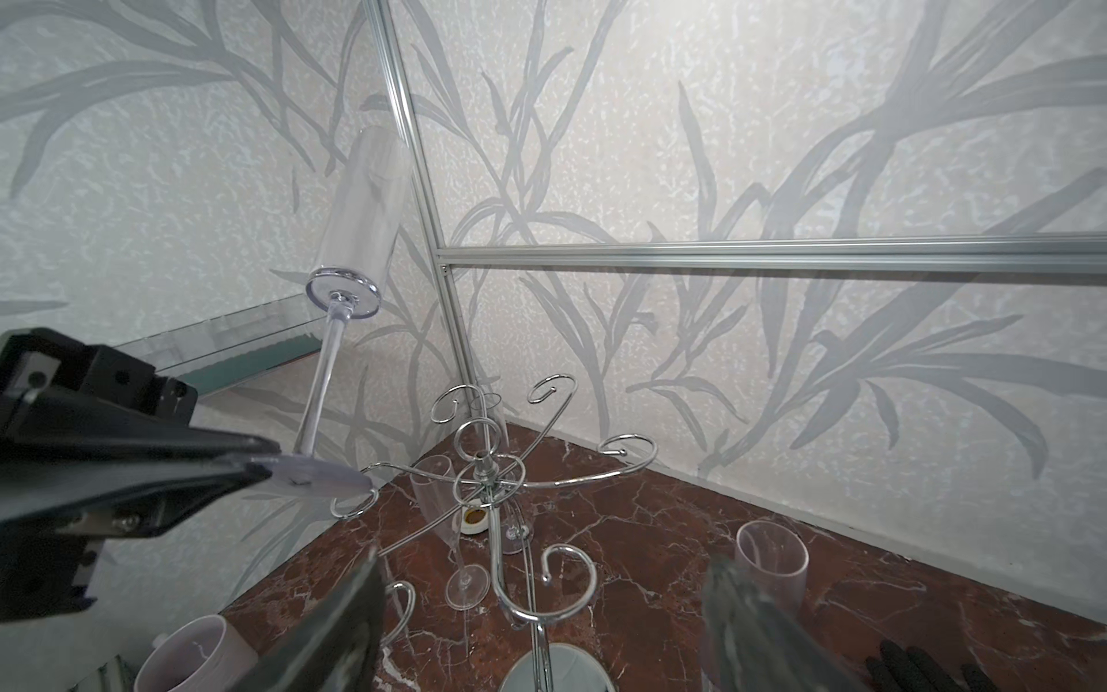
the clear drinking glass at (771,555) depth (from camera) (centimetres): 35.4
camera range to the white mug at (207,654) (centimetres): 50.8
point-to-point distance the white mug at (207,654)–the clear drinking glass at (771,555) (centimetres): 69.4
